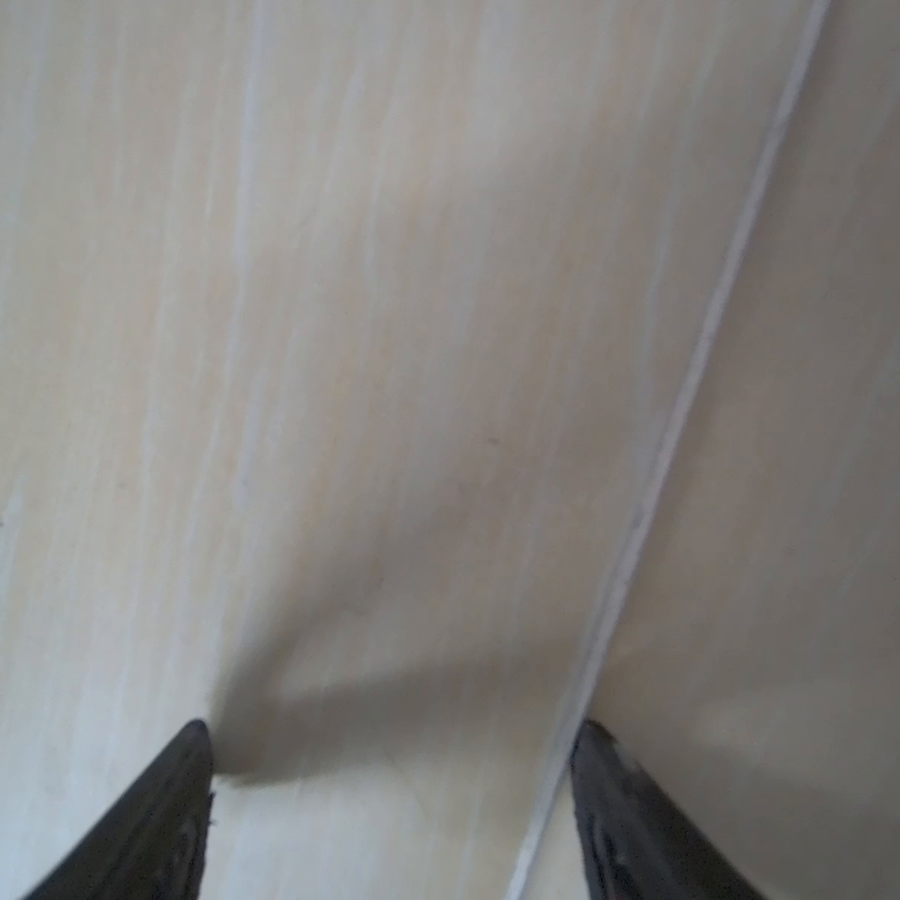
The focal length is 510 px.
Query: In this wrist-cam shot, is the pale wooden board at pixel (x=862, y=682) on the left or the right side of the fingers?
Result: Right.
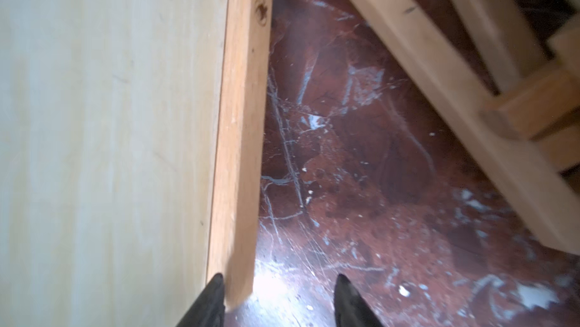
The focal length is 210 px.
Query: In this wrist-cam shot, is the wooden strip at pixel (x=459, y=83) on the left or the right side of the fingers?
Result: Right.
